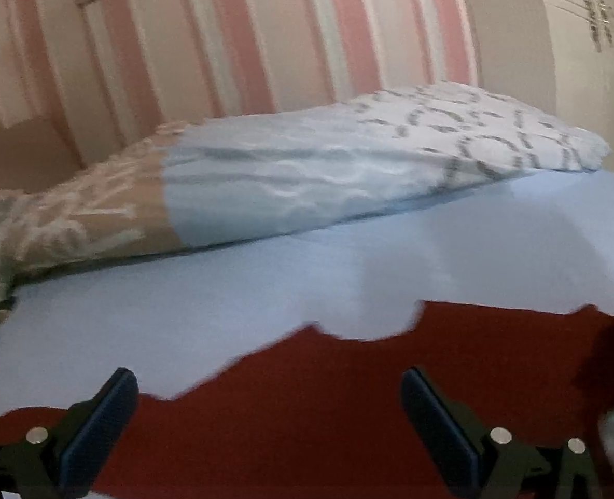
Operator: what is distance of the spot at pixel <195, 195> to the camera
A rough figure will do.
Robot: 57 centimetres
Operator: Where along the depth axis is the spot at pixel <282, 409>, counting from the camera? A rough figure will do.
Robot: 28 centimetres
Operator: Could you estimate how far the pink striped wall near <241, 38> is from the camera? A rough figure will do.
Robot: 120 centimetres
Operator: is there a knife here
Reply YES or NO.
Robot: NO
